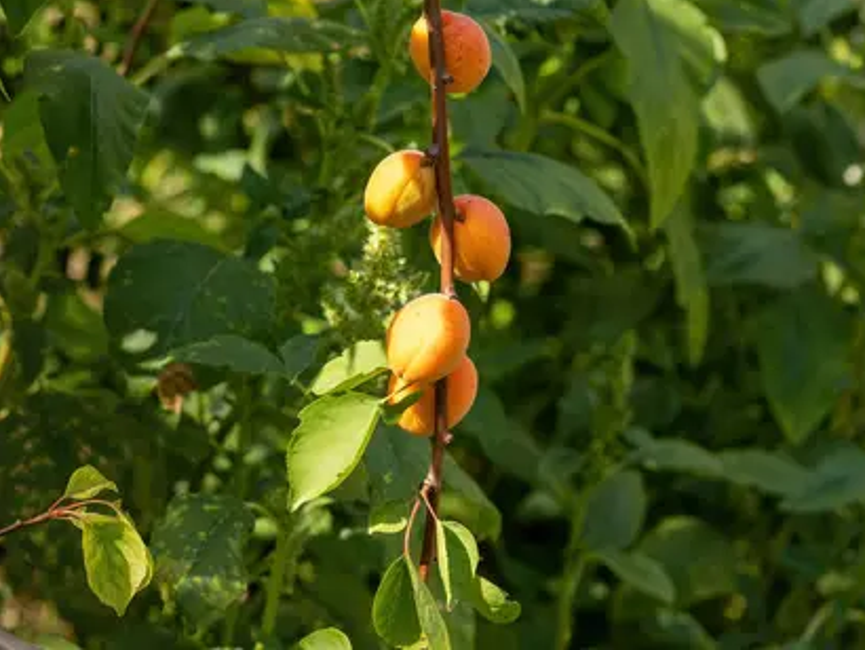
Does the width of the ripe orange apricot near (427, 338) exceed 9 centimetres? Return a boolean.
False
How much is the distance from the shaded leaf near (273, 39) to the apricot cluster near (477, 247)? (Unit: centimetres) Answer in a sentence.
Between the shaded leaf near (273, 39) and the apricot cluster near (477, 247), the distance is 27 centimetres.
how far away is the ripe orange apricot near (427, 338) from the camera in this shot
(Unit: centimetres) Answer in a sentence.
Measured from the camera, the ripe orange apricot near (427, 338) is 106 centimetres away.
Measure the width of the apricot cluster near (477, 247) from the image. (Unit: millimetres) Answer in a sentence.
The span of the apricot cluster near (477, 247) from edge to edge is 64 millimetres.
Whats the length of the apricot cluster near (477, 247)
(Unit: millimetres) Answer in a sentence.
The estimate for the length of the apricot cluster near (477, 247) is 184 millimetres.
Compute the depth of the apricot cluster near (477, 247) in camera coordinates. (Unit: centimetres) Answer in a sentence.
The camera sees the apricot cluster near (477, 247) at a depth of 110 centimetres.
